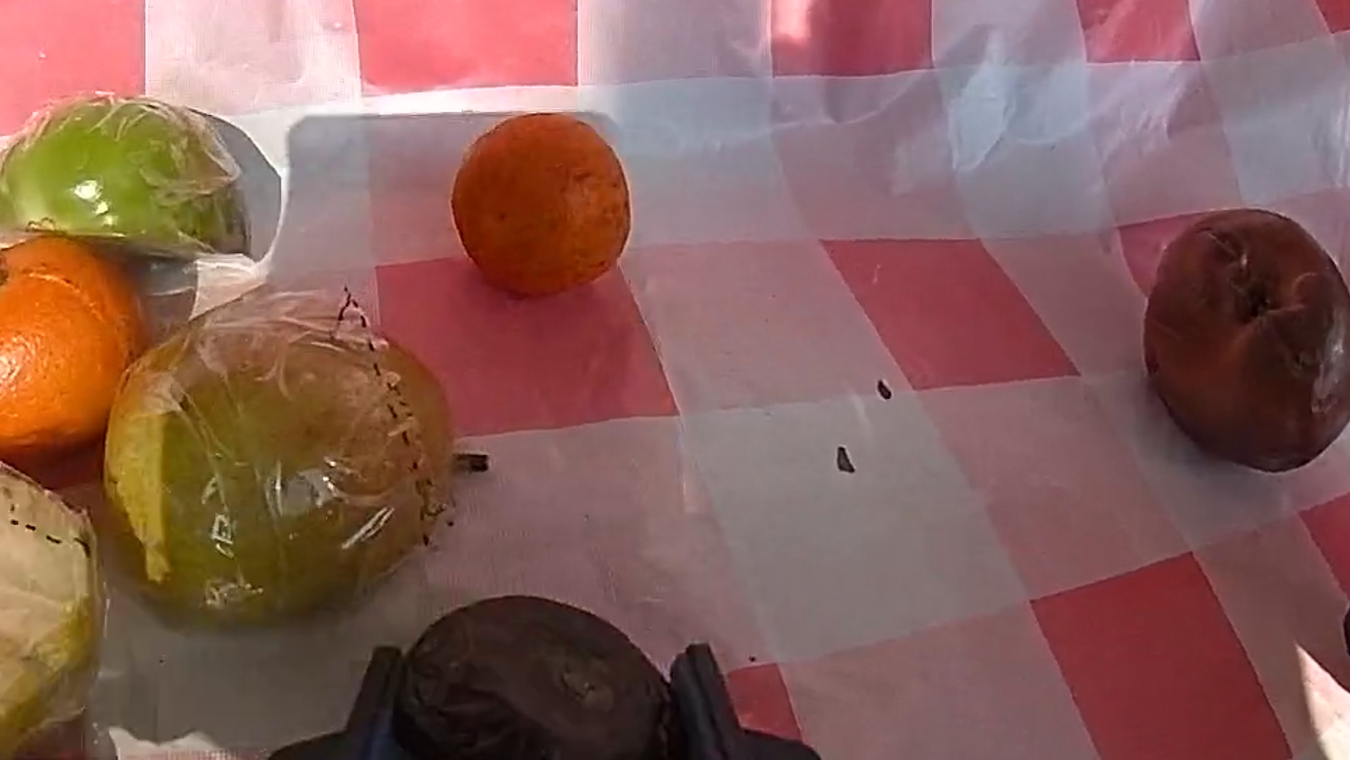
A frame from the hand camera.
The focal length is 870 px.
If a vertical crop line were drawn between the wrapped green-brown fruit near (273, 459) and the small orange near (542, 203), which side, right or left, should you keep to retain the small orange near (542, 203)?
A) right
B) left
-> A) right
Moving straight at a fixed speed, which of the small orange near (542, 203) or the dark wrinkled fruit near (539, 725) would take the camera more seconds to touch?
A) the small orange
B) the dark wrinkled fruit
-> A) the small orange
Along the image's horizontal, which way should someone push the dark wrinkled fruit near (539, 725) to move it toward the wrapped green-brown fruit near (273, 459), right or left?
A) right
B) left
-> B) left
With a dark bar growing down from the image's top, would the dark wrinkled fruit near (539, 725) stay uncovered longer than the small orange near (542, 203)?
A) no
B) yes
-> B) yes
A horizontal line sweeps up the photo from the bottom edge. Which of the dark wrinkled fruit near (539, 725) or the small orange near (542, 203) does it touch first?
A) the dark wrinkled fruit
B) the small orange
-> A) the dark wrinkled fruit
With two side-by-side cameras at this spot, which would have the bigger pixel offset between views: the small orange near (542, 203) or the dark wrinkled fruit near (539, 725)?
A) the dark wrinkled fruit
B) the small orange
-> A) the dark wrinkled fruit
